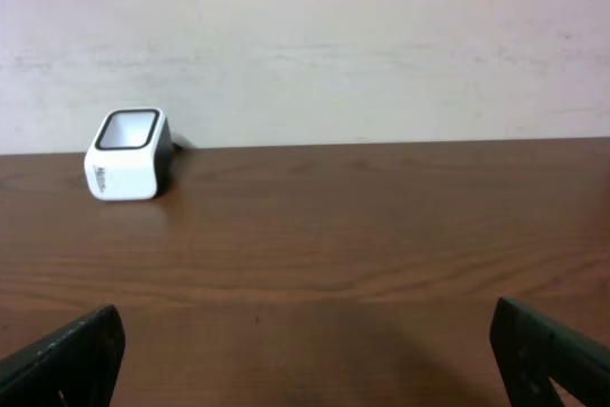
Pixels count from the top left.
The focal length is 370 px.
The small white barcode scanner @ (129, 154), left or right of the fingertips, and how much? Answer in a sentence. Centering the tool tip on the small white barcode scanner @ (129, 154) calls for a sideways translation of 211mm to the left.
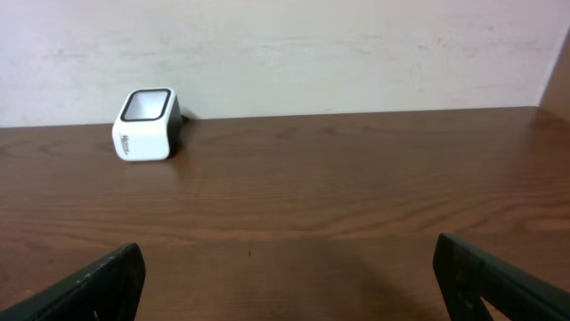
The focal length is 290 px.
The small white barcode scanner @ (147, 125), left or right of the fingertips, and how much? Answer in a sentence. Centering the tool tip on the small white barcode scanner @ (147, 125) calls for a sideways translation of 211mm to the left.
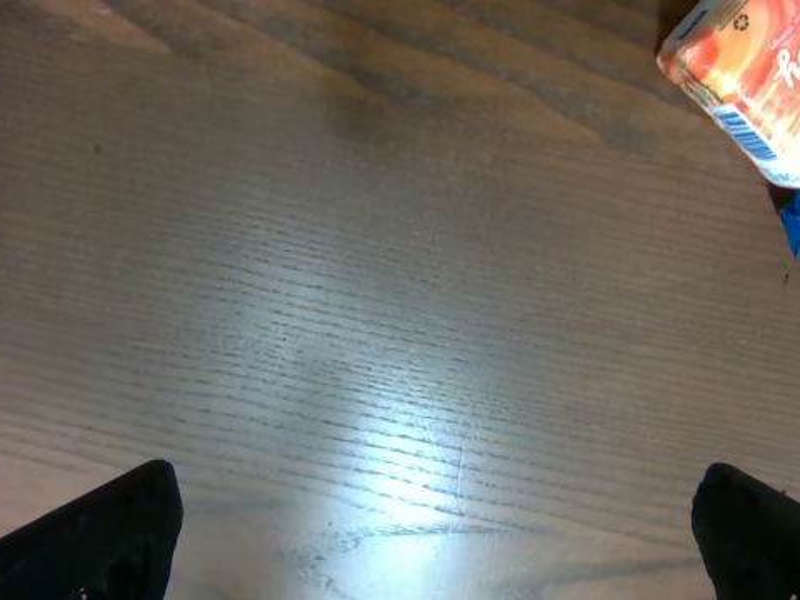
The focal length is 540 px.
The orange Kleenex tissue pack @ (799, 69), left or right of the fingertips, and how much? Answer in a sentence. Centering the tool tip on the orange Kleenex tissue pack @ (799, 69) calls for a sideways translation of 118mm to the right.
